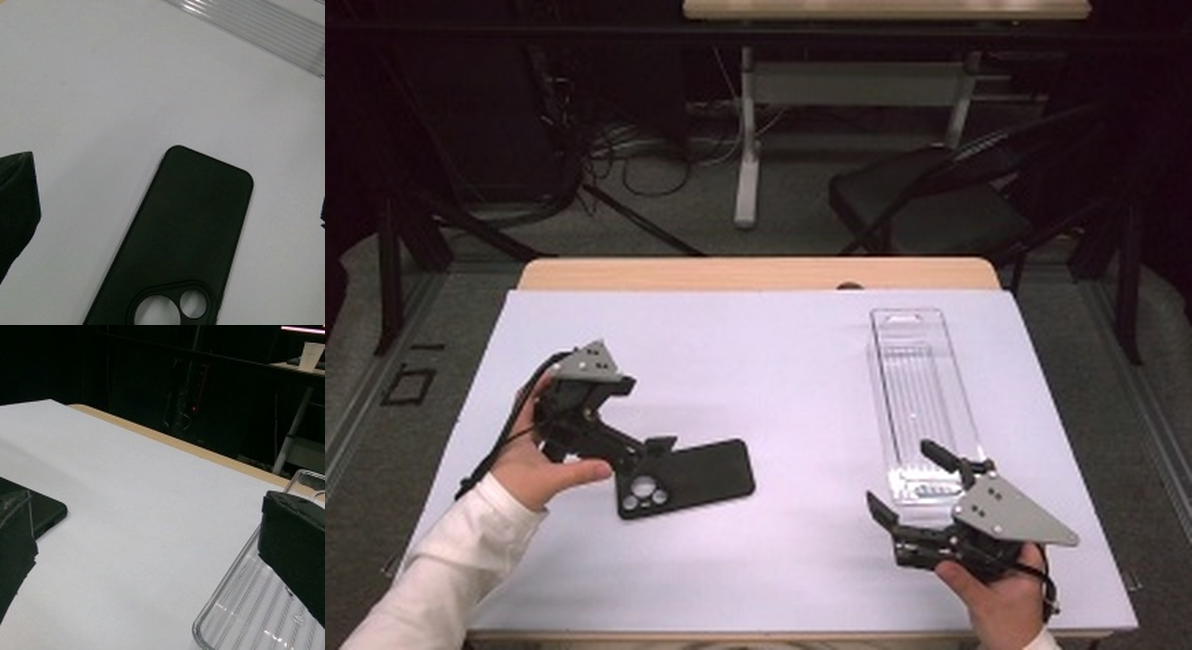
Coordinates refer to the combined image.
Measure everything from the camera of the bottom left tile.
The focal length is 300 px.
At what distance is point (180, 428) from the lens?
2170 mm

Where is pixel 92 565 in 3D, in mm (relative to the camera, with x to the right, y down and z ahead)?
(-62, 69, 255)

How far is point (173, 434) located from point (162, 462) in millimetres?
1684

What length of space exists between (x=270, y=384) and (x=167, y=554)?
1.743 metres

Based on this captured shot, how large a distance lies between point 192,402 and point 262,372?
1.115 metres

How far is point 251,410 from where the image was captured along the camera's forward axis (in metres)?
1.738

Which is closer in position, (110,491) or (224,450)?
(110,491)

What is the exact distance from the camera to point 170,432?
2.081 meters

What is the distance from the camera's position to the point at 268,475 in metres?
0.547

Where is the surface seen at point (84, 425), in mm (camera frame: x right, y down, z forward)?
(-150, -119, 557)

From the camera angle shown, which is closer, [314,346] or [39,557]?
[39,557]

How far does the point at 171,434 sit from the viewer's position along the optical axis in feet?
6.910

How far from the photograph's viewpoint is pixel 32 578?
9.05 inches

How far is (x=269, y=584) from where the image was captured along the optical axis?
0.278 m

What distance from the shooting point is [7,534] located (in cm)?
7.0

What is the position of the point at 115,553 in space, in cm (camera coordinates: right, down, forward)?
(-4.4, 6.2, 27.5)

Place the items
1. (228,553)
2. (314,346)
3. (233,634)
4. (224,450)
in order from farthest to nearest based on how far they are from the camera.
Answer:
(224,450) > (314,346) > (228,553) > (233,634)

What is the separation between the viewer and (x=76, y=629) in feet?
0.657

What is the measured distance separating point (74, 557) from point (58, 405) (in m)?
0.476

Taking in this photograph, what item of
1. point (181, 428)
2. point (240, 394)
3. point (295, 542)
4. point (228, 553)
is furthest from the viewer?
point (181, 428)

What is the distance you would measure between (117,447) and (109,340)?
1.041 m

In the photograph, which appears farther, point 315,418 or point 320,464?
point 315,418

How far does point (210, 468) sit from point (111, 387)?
1.405 metres
